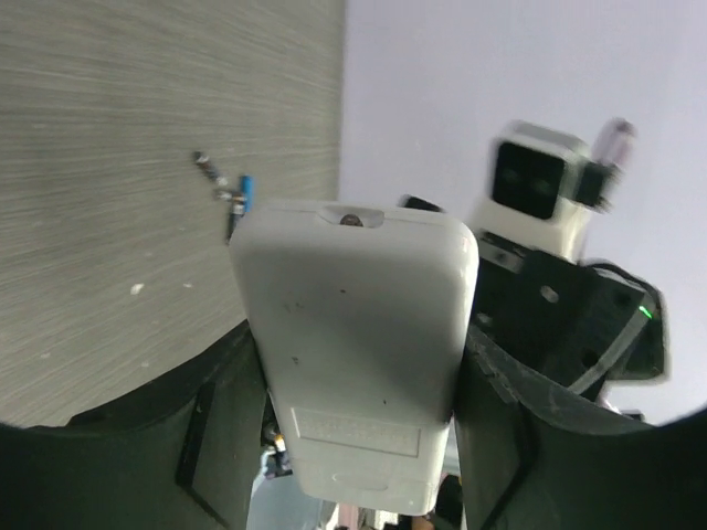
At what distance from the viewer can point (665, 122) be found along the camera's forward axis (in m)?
0.72

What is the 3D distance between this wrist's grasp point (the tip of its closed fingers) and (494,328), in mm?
117

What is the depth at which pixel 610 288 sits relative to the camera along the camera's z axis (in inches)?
8.38

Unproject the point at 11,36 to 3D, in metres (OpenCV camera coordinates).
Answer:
(-0.172, -0.115, 0.242)

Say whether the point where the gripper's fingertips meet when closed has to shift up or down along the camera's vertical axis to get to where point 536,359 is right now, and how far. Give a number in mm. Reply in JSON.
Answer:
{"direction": "down", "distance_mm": 27}

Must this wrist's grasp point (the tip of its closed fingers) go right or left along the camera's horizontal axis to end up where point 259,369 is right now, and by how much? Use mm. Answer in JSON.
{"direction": "left", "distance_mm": 25}

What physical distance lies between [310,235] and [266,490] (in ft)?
2.10

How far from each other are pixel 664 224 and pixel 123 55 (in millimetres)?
788

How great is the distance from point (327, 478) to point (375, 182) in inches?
27.73

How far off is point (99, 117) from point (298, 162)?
1.151 feet

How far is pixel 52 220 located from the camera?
0.28 metres

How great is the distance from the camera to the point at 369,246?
97mm

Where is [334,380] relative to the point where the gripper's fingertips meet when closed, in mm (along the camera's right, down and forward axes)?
(-5, 12, -21)

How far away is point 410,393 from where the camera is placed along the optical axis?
0.13 meters

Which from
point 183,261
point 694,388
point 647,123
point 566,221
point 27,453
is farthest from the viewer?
point 694,388

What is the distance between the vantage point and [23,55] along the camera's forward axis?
0.816ft

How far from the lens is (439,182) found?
0.81 metres

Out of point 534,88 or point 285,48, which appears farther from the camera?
point 534,88

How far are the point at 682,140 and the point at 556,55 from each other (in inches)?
9.20

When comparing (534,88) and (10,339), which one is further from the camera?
(534,88)

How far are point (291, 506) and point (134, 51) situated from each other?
68.3 cm

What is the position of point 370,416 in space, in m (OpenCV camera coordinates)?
(0.005, 0.044, 0.136)

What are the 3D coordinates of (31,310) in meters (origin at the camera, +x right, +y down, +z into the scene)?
(-0.181, 0.026, 0.270)

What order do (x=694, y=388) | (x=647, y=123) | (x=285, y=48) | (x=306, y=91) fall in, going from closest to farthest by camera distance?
(x=285, y=48), (x=306, y=91), (x=647, y=123), (x=694, y=388)

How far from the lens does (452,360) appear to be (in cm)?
11.5

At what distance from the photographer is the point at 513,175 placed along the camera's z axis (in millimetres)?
251

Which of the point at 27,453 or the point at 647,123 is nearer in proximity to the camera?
the point at 27,453
